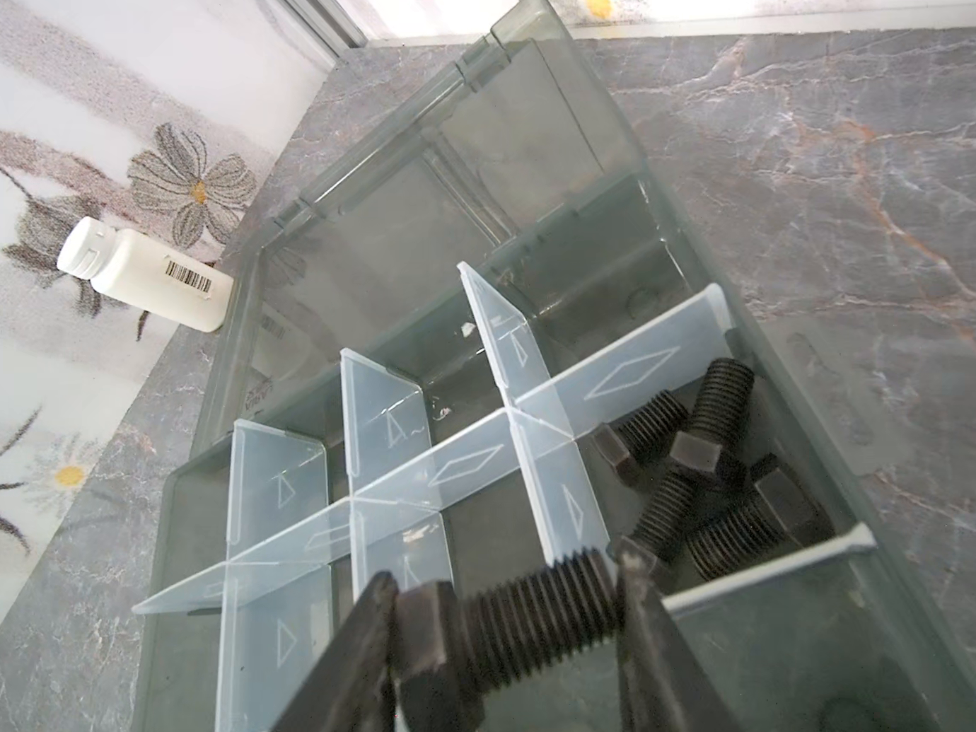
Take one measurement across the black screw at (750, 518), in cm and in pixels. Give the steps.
Physical size ≈ 3.8 cm
Edges: (687, 549), (806, 492)
Size in pixels = √((806 − 687)² + (549 − 492)²) = 132 px
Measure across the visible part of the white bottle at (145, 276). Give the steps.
Physical size ≈ 4.9 cm
Edges: (133, 306), (159, 242)
Size in pixels = √((159 − 133)² + (306 − 242)²) = 69 px
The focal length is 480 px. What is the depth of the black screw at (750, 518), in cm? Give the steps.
Distance = focal length × physical size / size in pixels = 480 × 3.8 / 132 = 13.8 cm
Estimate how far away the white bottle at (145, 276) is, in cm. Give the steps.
Distance = focal length × physical size / size in pixels = 480 × 4.9 / 69 = 34.1 cm
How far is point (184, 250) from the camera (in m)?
0.481
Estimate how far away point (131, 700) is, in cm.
29.5
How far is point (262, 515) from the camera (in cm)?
22.2
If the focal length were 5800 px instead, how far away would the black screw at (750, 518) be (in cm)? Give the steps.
Distance = focal length × physical size / size in pixels = 5800 × 3.8 / 132 = 167.0 cm
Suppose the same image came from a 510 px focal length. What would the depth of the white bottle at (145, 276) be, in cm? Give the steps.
Distance = focal length × physical size / size in pixels = 510 × 4.9 / 69 = 36.2 cm
